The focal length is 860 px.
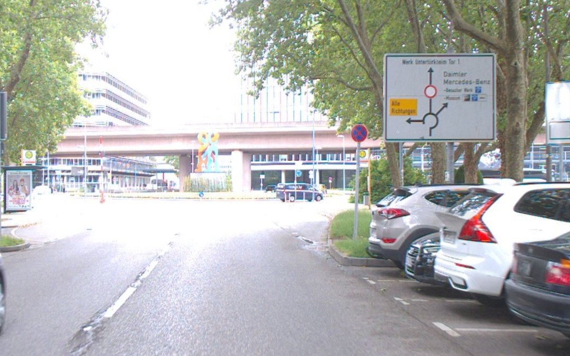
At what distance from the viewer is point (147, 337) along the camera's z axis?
29.0ft

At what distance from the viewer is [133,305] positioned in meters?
11.2

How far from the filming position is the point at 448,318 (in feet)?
34.5

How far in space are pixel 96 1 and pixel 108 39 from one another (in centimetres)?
276

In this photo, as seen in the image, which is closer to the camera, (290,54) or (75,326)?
(75,326)

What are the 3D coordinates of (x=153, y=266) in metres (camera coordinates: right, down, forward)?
(-2.58, 1.66, 16.79)

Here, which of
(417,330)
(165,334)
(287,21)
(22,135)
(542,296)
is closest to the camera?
(542,296)

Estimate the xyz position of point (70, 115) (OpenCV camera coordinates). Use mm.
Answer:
(-18406, -5144, 73213)

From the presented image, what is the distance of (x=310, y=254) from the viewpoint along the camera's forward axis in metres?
20.1

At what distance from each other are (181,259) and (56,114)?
4948 cm

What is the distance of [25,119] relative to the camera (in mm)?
64288

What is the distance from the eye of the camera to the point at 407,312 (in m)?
10.9

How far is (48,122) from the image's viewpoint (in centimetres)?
6241

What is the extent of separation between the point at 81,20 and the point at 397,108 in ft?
80.6

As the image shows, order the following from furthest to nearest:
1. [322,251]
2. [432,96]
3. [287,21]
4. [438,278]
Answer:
[287,21], [322,251], [432,96], [438,278]

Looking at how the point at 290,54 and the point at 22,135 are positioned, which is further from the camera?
the point at 22,135

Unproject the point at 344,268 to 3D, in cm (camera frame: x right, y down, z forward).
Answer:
(115, 167, 1668)

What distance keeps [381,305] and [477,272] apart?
169 centimetres

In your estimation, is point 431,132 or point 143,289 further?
point 431,132

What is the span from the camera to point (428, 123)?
1967 centimetres

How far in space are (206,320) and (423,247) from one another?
4471 millimetres

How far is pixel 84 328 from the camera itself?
938 centimetres

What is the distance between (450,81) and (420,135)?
1348 mm
